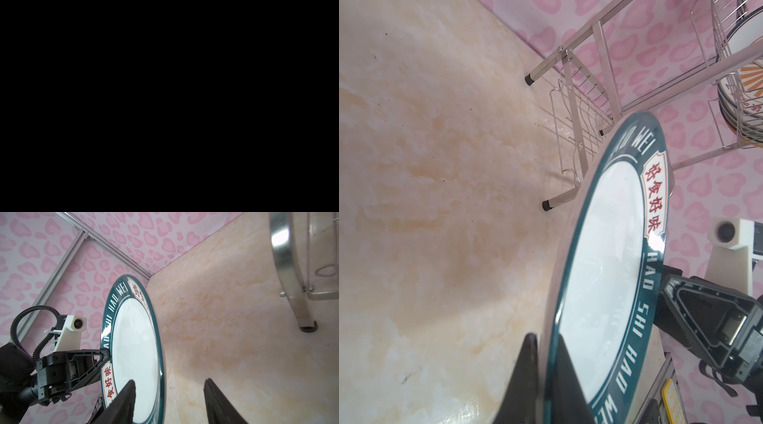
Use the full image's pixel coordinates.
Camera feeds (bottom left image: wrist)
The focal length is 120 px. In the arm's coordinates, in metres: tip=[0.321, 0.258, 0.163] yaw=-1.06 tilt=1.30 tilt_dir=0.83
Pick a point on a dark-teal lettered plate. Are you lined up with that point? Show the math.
Dark-teal lettered plate: pixel (135, 350)
Going straight down, the gripper lands at: (246, 401)
Error right in the picture ≈ -0.057 m
Error up in the picture ≈ 0.049 m
Picture right, in the arm's axes = (cos(yaw), sin(yaw)) = (cos(-1.06), sin(-1.06)) = (0.489, -0.872)
Picture up, in the arm's axes = (-sin(yaw), cos(yaw)) = (0.872, 0.489)
Move = error right · picture right + error up · picture up = -0.057 · (0.489, -0.872) + 0.049 · (0.872, 0.489) = (0.015, 0.074) m
New position = tip + move = (0.321, 0.258) + (0.015, 0.074) = (0.336, 0.332) m
Distance to move = √(0.015² + 0.074²) = 0.076 m
Lined up (within 0.02 m)? 0.076 ≥ 0.02, so no
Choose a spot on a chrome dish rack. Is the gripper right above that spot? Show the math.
Chrome dish rack: pixel (285, 267)
Going straight down, the gripper lands at: (246, 401)
Error right in the picture ≈ 0.105 m
Error up in the picture ≈ 0.069 m
Picture right, in the arm's axes = (cos(yaw), sin(yaw)) = (cos(-1.06), sin(-1.06)) = (0.489, -0.872)
Picture up, in the arm's axes = (-sin(yaw), cos(yaw)) = (0.872, 0.489)
Move = error right · picture right + error up · picture up = 0.105 · (0.489, -0.872) + 0.069 · (0.872, 0.489) = (0.112, -0.058) m
New position = tip + move = (0.321, 0.258) + (0.112, -0.058) = (0.433, 0.200) m
Distance to move = √(0.112² + (-0.058)²) = 0.126 m
Lined up (within 0.02 m)? 0.126 ≥ 0.02, so no
